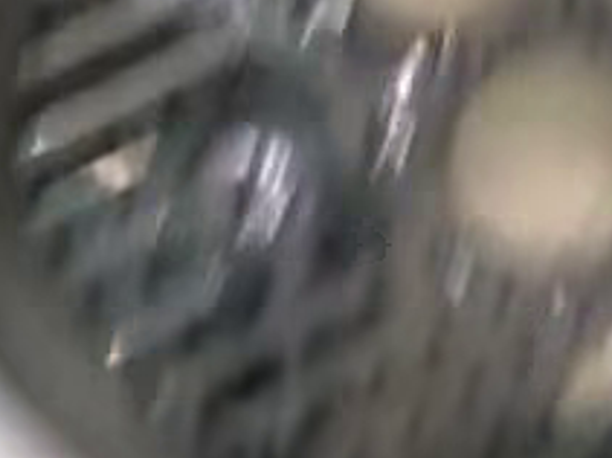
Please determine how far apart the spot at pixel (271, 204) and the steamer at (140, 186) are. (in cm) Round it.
5
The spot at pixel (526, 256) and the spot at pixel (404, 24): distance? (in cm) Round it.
9
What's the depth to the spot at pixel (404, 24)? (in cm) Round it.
35
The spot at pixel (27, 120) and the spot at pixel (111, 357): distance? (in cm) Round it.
9
